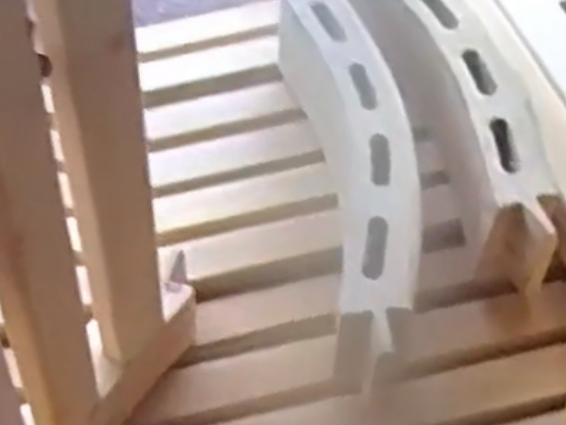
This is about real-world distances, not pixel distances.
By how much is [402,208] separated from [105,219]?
0.223m

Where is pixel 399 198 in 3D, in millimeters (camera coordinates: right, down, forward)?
(72, -10, 666)

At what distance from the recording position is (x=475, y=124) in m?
0.702

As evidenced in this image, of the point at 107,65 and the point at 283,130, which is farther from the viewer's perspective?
the point at 283,130

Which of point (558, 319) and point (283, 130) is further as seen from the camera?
point (283, 130)

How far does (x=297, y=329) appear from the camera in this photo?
2.327 feet

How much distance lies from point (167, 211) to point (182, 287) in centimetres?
10.7

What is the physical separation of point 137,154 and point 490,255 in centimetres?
29.4

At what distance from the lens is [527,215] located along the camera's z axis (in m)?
0.669

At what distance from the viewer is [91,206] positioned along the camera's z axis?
0.495m

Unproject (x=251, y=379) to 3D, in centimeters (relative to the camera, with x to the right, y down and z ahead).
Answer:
(-2.3, 11.4, 70.1)

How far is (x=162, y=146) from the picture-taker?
0.772 m

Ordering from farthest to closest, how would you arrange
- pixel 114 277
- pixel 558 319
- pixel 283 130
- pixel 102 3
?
pixel 283 130 > pixel 558 319 > pixel 114 277 > pixel 102 3

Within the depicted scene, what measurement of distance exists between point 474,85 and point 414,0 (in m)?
0.091

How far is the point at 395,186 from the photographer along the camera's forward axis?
671mm

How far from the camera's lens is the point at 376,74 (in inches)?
28.65

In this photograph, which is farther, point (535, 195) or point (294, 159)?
point (294, 159)

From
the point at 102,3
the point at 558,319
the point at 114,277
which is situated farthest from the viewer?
the point at 558,319

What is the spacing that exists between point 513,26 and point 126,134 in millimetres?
410

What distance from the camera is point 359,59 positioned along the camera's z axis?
73.5cm

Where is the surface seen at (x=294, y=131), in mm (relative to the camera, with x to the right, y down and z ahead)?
(8, -64, 808)

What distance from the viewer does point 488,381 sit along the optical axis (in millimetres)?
685

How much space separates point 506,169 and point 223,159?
211mm
